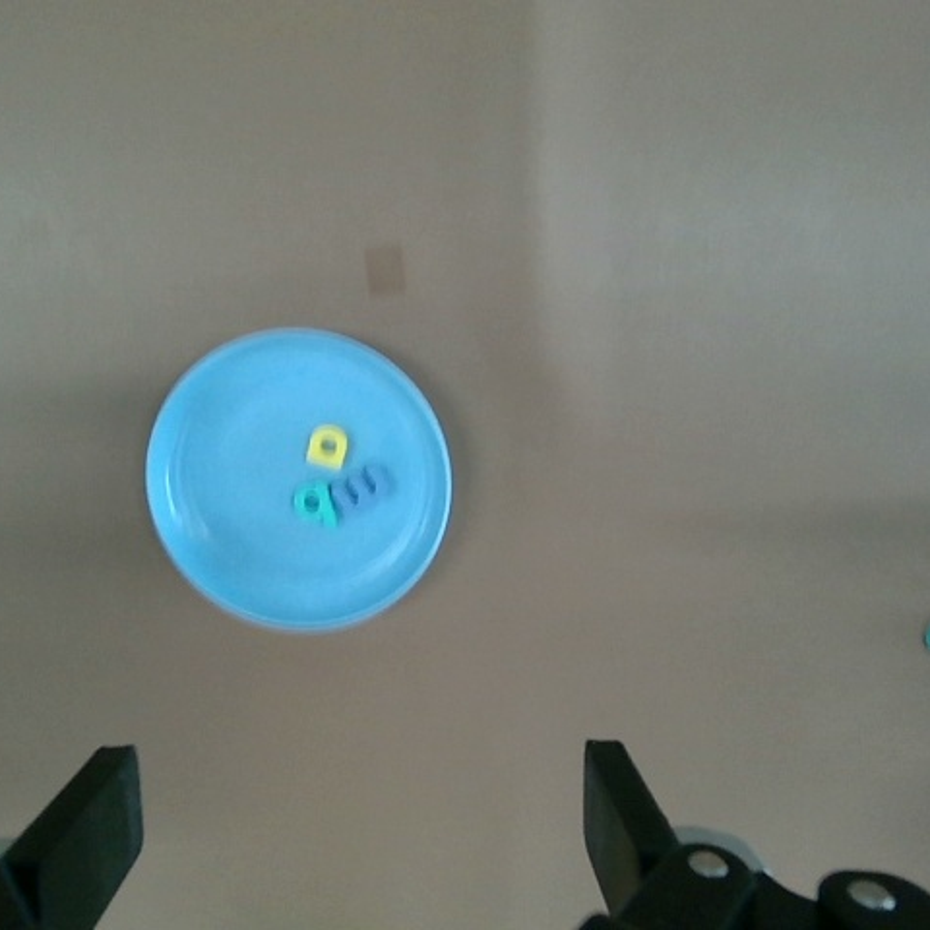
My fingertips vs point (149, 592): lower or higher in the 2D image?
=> lower
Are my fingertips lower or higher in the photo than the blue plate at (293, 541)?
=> lower
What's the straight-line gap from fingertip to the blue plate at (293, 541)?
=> 35.8 centimetres
